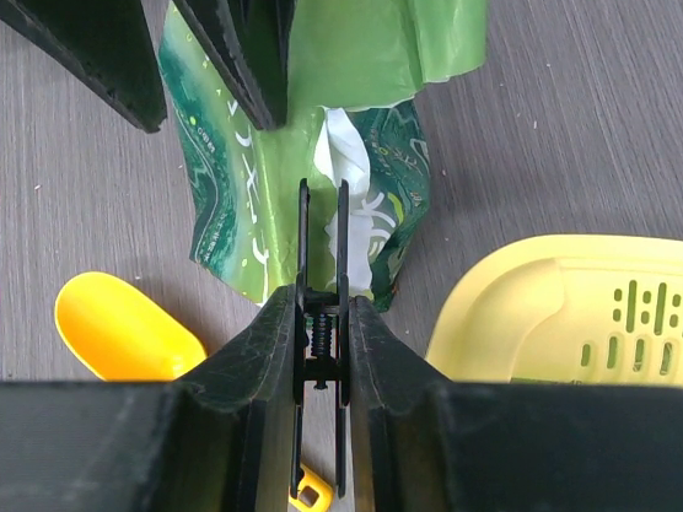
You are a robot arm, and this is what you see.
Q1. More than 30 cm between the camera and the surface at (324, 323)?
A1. No.

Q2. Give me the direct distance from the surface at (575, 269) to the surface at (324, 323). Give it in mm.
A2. ~157 mm.

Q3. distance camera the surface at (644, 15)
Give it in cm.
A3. ~35.0 cm.

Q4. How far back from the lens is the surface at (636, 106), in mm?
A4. ~341 mm.

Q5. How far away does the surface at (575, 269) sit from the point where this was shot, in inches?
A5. ~9.4 in.

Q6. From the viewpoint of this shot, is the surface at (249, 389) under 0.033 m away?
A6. No.

